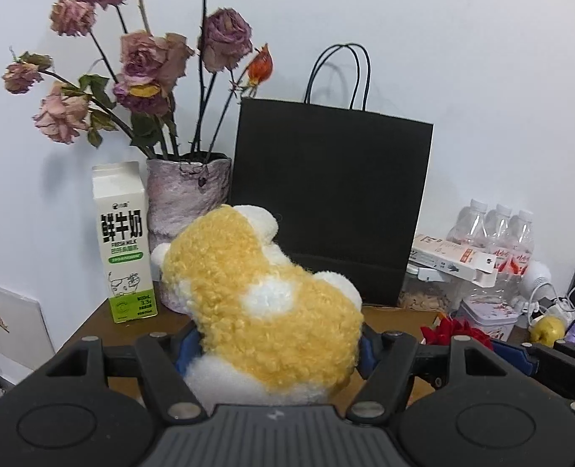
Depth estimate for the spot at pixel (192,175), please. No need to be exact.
39 centimetres
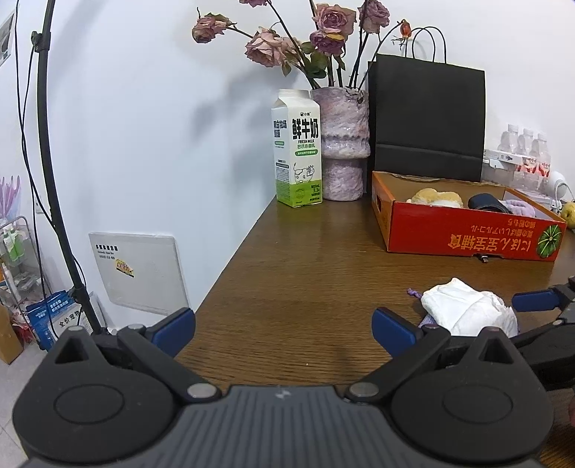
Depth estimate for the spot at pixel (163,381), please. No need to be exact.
6 centimetres
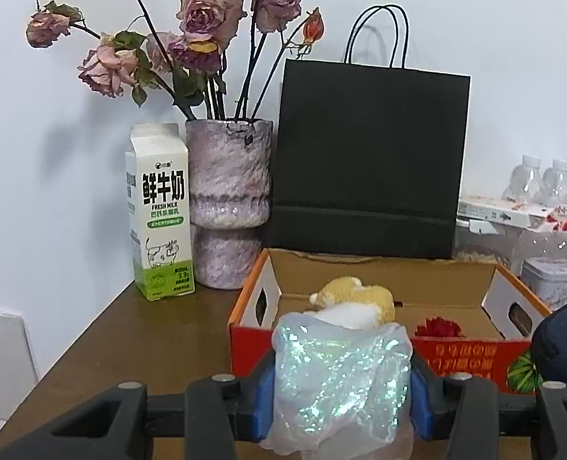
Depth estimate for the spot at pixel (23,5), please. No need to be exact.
65 centimetres
